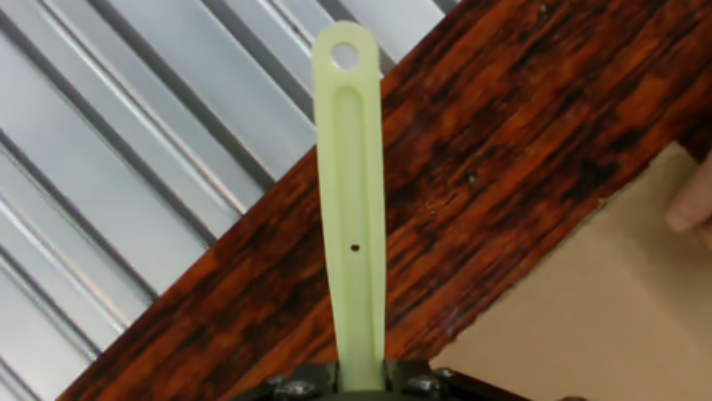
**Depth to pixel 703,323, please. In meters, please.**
I'd estimate 0.34 m.

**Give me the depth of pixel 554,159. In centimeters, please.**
Somewhere near 34 cm.

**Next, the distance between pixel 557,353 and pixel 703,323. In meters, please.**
approx 0.07 m

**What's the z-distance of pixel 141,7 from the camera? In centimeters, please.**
Roughly 34 cm from the viewpoint.

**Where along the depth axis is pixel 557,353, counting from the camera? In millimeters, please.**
346 mm from the camera.

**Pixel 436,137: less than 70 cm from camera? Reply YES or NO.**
YES.

